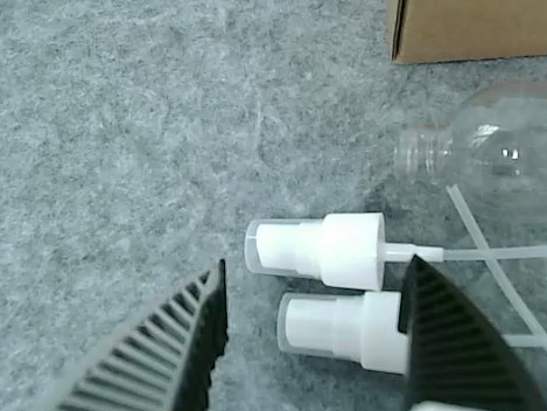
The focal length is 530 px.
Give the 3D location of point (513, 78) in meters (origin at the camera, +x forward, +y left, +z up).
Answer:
(0.182, -0.084, 0.044)

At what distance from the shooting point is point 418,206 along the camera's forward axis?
0.173 m

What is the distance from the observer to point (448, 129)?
171 millimetres

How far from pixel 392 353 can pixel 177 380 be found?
7.0cm

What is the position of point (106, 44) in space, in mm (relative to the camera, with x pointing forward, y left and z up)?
(219, 69, 67)

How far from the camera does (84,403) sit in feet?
0.274

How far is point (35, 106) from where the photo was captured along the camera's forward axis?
8.45 inches

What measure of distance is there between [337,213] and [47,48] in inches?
5.69

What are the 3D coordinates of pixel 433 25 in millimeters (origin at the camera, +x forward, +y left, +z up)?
(168, -51, 58)

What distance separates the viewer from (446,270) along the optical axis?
0.531 feet

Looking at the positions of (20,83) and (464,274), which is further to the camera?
(20,83)

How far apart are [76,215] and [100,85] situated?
0.180ft

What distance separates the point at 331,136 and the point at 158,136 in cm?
6.6

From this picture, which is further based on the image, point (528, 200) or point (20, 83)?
point (20, 83)

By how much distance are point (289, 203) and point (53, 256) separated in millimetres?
87

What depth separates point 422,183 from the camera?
17.2 cm

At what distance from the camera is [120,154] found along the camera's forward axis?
0.200 meters

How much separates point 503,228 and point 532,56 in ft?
0.226

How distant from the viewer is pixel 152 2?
222 millimetres

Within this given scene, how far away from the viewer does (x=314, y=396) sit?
0.163 metres

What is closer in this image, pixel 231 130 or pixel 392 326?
pixel 392 326
